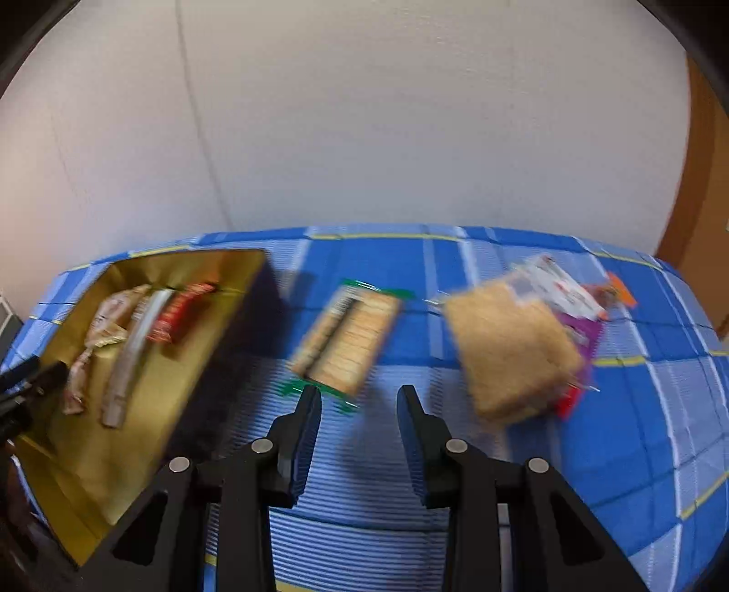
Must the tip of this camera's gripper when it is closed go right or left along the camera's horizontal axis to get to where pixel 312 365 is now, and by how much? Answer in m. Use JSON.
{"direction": "left", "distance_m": 0.030}

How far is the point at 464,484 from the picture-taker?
60 millimetres

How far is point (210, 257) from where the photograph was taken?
0.230 m

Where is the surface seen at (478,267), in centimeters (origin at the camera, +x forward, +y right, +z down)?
(24.7, 11.4, -4.9)

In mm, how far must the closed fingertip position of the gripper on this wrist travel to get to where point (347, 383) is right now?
35

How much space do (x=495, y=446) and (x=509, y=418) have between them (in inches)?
0.73

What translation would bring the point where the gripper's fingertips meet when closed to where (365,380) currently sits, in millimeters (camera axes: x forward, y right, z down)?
(48, 3, 3)

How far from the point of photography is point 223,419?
0.157 metres

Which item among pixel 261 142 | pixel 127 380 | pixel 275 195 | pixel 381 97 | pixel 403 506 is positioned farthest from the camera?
pixel 275 195

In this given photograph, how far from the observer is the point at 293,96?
23.8 cm

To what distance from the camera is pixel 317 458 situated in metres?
0.147

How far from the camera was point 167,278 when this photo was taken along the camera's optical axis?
264 millimetres

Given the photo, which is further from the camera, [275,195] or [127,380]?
[275,195]

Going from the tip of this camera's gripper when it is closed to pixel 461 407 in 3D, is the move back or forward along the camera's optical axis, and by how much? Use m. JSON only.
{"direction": "forward", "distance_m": 0.030}

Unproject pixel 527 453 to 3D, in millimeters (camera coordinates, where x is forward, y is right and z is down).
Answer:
(131, 100, 81)

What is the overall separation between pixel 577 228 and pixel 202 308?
49.9cm

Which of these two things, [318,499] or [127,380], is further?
[127,380]

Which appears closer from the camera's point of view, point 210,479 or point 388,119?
point 210,479

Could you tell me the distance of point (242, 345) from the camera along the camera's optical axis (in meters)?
0.177

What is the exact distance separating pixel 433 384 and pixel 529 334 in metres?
0.070

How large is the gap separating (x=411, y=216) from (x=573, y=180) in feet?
0.791

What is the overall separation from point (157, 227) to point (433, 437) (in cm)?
51.8

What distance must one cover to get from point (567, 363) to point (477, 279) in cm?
12.5

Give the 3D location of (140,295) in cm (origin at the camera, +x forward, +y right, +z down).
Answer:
(25.7, -25.9, -2.7)

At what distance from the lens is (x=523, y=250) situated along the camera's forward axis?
0.260 m

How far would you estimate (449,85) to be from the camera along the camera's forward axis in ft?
0.700

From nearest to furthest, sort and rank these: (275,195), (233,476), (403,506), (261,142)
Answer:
(233,476) → (403,506) → (261,142) → (275,195)
